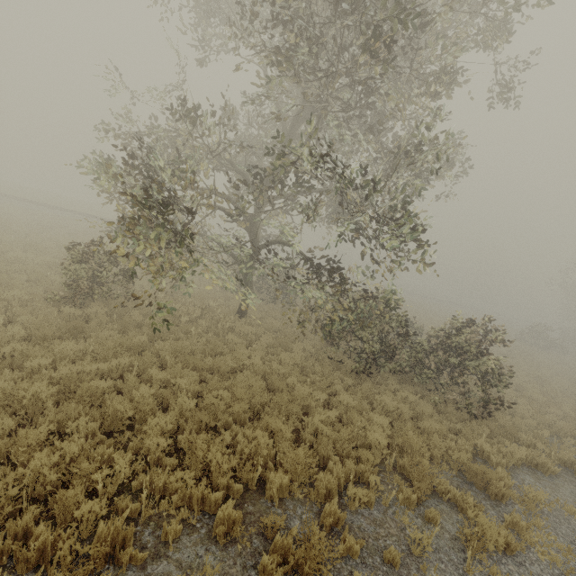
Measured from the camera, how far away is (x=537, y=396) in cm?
1444

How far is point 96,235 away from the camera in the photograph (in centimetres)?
2320

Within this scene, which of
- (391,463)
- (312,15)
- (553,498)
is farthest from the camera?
(553,498)

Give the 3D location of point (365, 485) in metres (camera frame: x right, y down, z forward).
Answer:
(1.67, 4.25, 6.20)

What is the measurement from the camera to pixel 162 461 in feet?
17.8

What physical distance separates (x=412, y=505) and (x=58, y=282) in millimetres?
13642

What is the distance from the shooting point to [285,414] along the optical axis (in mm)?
7734

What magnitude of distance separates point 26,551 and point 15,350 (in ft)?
15.7

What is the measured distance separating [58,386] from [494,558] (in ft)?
30.4

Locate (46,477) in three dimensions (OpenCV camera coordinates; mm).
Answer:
(-3707, 2906, 4418)

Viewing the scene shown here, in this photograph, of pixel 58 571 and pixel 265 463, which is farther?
pixel 265 463

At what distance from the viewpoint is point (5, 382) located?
5.80 meters

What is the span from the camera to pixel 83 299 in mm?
10734

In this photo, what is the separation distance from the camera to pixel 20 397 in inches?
213

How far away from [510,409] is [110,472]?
14950mm

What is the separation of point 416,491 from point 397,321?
5728 millimetres

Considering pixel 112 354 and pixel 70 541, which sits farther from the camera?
pixel 112 354

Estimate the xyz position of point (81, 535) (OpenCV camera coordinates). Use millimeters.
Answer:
(-2810, 3373, 3918)

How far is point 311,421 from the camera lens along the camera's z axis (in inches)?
306

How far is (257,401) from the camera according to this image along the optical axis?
7.83m

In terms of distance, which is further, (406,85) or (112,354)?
(406,85)

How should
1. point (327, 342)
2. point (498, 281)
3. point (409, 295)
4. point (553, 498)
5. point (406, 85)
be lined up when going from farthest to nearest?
point (498, 281) → point (409, 295) → point (327, 342) → point (406, 85) → point (553, 498)

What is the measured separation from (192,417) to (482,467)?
7079 mm
